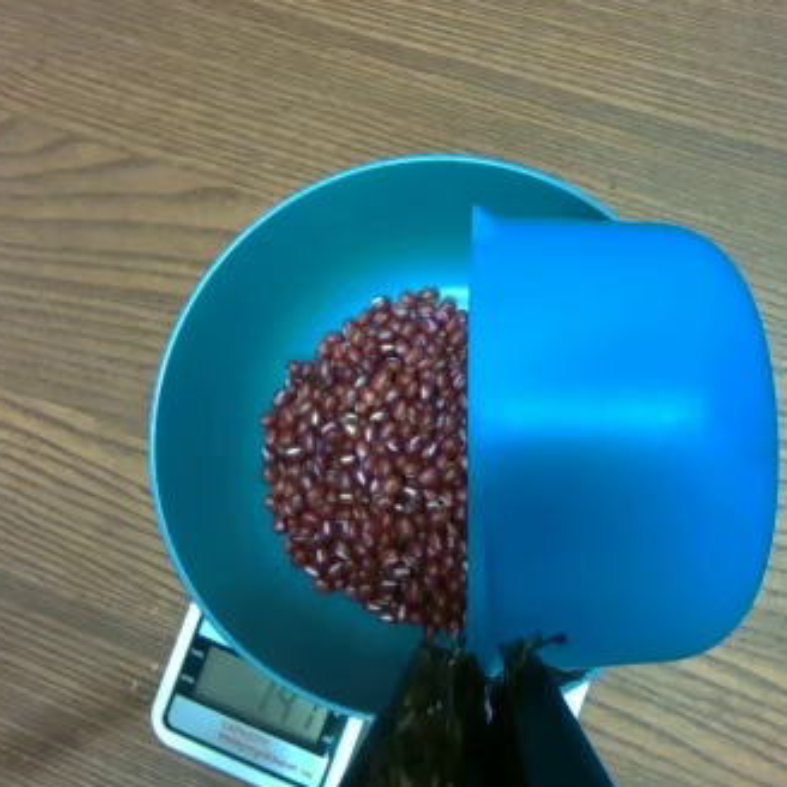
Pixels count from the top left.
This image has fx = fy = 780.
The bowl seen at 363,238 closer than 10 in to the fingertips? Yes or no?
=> Yes
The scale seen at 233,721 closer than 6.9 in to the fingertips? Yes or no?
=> No
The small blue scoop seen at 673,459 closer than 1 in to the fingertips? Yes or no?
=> No
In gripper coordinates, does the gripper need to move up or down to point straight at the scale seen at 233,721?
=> Down
